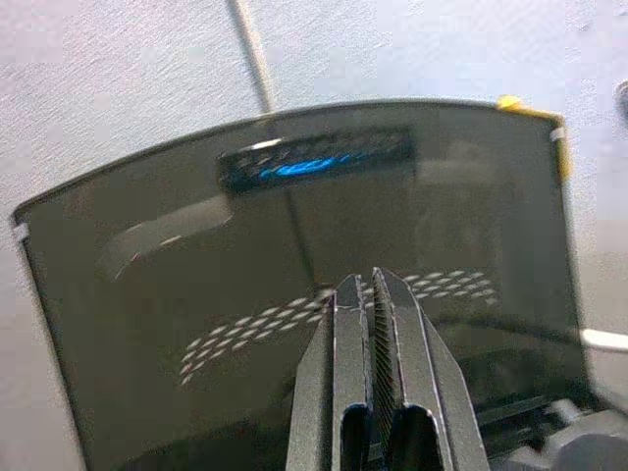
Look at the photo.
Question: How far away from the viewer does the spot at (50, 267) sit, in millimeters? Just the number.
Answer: 278

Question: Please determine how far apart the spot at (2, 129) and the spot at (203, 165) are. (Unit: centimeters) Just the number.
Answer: 26.8

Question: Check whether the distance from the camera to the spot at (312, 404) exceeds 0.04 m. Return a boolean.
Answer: true

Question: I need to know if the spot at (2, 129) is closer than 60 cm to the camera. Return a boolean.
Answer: true

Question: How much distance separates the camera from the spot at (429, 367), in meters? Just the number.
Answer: 0.076

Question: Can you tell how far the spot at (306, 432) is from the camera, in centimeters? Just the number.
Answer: 6.8

